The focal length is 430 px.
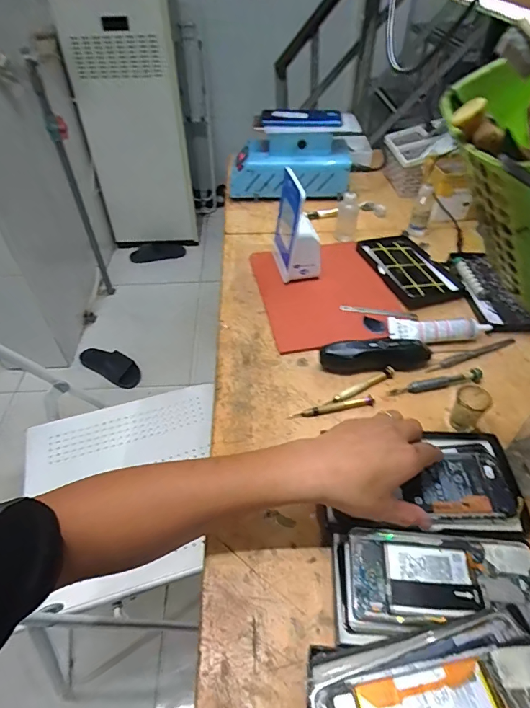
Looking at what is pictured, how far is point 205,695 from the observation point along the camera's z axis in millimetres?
329

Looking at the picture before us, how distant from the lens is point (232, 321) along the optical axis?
0.632 meters

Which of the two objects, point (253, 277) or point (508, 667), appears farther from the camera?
point (253, 277)

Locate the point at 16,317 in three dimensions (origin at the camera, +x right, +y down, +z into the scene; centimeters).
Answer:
(-80.1, -11.7, 137.7)

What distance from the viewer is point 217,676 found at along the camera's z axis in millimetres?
338

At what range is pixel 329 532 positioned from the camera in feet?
1.348

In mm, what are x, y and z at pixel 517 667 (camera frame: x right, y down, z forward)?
(180, 223, 304)

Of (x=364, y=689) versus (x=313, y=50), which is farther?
(x=313, y=50)

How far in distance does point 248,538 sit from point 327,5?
137.5cm

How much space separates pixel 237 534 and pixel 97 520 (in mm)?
133

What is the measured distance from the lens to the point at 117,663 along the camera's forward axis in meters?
0.898

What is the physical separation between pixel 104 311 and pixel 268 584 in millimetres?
1437

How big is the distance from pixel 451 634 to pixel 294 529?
15.2 centimetres

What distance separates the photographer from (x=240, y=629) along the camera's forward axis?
36.1cm

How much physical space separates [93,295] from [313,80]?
3.518ft

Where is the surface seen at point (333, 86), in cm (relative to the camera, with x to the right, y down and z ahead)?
(21.2, -83.2, 133.0)

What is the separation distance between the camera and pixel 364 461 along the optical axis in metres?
0.364

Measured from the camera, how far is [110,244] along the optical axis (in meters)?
1.900

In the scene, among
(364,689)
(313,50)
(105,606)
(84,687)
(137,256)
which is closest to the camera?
(364,689)

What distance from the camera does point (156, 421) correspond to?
849 mm

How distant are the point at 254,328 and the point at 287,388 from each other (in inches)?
4.78

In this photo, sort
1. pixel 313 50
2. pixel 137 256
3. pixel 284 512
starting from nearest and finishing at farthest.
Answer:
pixel 284 512 → pixel 313 50 → pixel 137 256

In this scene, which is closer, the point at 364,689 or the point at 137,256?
the point at 364,689
